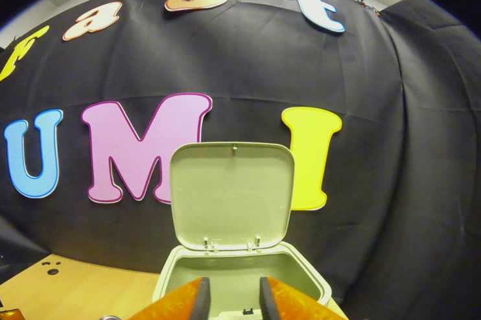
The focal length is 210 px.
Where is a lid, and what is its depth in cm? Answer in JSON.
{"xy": [231, 177], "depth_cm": 30.8}
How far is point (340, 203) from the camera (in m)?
0.545
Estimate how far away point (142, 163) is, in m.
0.474
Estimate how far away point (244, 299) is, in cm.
40.0
